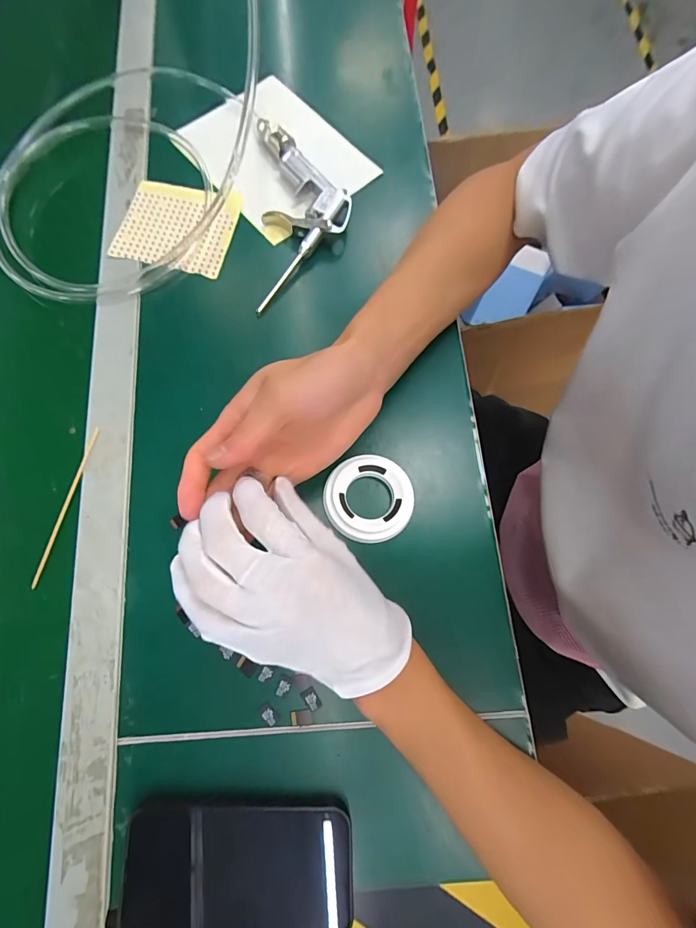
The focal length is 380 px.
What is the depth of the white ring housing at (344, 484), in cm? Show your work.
Opposite edges: (322, 499), (414, 499)
Actual size ≈ 7.5 cm
Size in pixels = 414 - 322 = 92 px
Distance from the camera = focal length * actual size / size in pixels = 380 * 7.5 / 92 = 31.0 cm
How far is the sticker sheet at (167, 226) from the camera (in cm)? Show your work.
Opposite edges: (124, 215), (232, 239)
Actual size ≈ 11.1 cm
Size in pixels = sqrt((232 - 124)^2 + (239 - 215)^2) = 111 px
Distance from the camera = focal length * actual size / size in pixels = 380 * 11.1 / 111 = 38.0 cm
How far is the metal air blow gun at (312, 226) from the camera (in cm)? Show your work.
Opposite edges: (258, 118), (260, 316)
Actual size ≈ 19.5 cm
Size in pixels = sqrt((260 - 258)^2 + (316 - 118)^2) = 198 px
Distance from the camera = focal length * actual size / size in pixels = 380 * 19.5 / 198 = 37.4 cm
